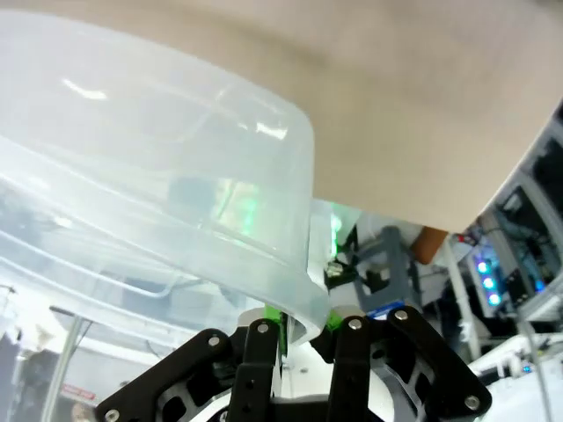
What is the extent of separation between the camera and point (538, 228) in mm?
1229

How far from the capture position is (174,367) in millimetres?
90

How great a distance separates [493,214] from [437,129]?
4.501 feet

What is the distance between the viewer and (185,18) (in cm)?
20.8

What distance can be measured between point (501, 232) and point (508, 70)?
1.307 metres

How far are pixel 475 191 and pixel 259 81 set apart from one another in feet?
0.887

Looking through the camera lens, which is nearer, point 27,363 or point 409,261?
point 27,363

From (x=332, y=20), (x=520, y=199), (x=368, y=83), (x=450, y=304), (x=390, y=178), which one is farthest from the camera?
(x=450, y=304)

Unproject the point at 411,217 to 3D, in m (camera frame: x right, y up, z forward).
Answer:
(0.155, 0.000, 0.362)

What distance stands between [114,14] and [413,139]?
0.293 metres

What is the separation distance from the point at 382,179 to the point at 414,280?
1463 mm

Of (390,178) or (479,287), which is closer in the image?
(390,178)

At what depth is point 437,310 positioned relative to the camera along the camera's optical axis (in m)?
2.045

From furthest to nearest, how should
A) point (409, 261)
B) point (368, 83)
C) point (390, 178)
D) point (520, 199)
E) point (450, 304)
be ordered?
1. point (450, 304)
2. point (409, 261)
3. point (520, 199)
4. point (390, 178)
5. point (368, 83)

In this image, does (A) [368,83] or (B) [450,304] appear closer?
(A) [368,83]

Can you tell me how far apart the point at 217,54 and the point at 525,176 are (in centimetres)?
153.1

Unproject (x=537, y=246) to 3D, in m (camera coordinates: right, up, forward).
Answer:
(1.562, -0.179, 1.503)

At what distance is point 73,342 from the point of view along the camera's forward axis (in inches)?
23.74

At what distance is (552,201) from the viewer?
1.050m

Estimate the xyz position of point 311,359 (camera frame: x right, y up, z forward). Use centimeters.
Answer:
(3.3, -15.7, 33.0)

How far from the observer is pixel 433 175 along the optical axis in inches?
12.38

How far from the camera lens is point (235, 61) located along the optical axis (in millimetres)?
237

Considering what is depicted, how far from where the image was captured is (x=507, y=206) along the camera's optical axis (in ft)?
4.247
